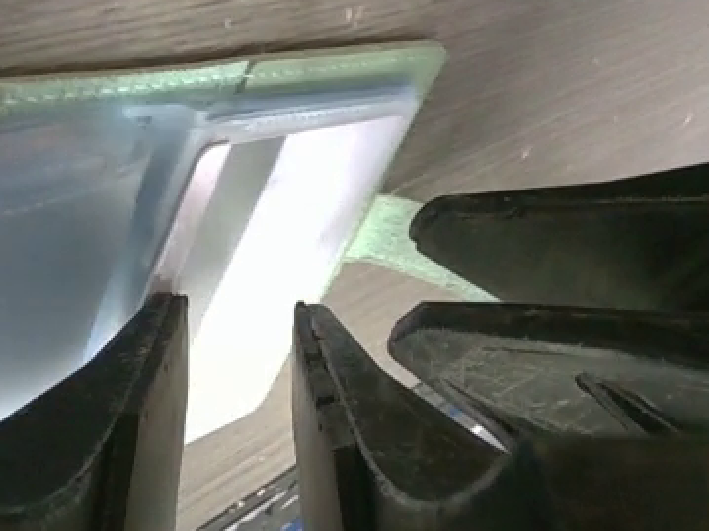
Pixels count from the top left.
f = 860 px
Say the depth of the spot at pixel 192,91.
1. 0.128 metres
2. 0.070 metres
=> 1
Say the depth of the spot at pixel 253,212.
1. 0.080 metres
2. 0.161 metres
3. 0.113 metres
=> 2
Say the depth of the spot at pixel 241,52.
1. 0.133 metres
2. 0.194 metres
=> 1
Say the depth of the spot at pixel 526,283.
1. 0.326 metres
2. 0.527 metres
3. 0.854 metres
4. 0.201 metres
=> 4
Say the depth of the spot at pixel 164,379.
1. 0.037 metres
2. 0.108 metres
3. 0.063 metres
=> 2
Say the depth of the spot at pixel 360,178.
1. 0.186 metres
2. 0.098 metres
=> 1
